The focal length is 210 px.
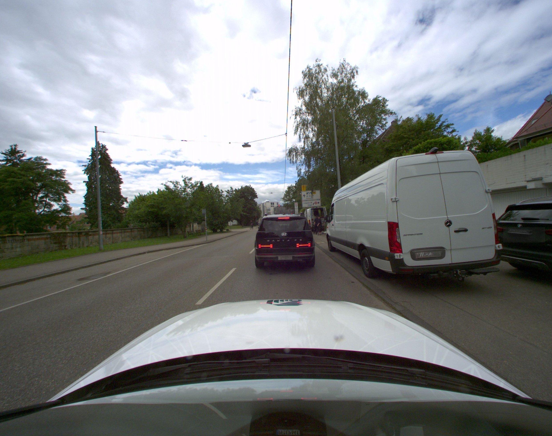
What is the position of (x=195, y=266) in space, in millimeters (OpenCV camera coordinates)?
(-2796, 1680, 7538)

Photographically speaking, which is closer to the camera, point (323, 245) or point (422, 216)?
point (422, 216)

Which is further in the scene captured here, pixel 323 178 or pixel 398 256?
pixel 323 178

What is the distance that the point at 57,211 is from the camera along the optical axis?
43.6 meters

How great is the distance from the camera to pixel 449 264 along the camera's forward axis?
3.73 metres

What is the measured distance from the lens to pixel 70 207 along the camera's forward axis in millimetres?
45242

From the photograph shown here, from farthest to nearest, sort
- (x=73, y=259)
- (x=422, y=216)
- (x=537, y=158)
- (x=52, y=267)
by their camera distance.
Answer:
(x=73, y=259), (x=52, y=267), (x=537, y=158), (x=422, y=216)

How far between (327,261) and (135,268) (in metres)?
7.43

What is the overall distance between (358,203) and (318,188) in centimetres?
2009

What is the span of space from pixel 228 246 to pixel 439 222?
11.6 m

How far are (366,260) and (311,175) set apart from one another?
58.2ft

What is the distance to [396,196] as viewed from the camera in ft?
13.0

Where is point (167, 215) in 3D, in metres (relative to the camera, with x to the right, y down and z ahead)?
(-12.42, -0.24, 25.03)

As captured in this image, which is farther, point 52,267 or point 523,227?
point 52,267

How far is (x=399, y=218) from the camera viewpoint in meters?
3.91

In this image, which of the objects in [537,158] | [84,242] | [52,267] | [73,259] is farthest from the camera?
[84,242]

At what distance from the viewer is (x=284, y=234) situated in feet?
19.9

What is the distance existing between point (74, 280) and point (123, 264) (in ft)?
8.28

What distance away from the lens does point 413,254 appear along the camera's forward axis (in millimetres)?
3838

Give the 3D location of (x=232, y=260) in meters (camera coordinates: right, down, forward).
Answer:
(-1.68, 1.61, 8.36)

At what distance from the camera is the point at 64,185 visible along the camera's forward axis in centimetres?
4027

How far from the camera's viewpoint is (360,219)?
5391 millimetres

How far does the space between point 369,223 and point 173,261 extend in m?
8.08
